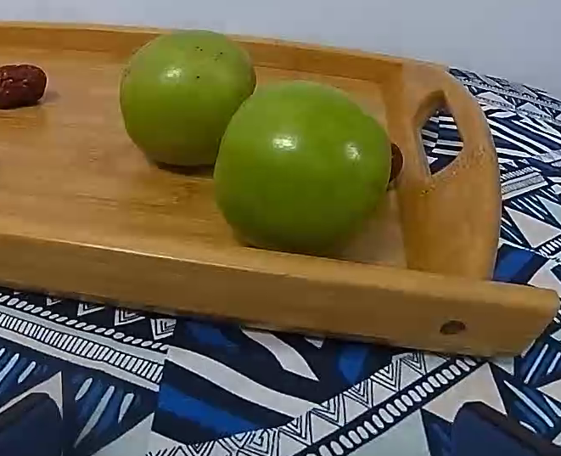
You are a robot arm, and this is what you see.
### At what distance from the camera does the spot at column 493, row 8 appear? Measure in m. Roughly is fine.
Roughly 0.57 m.

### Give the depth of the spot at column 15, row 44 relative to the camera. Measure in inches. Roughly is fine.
It's about 16 in away.

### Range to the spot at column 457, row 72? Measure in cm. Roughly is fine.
About 54 cm.

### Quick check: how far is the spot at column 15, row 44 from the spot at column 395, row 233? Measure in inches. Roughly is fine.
12 in or so.

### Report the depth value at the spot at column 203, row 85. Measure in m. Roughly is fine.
0.24 m or so.

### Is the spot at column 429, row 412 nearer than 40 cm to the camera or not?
yes

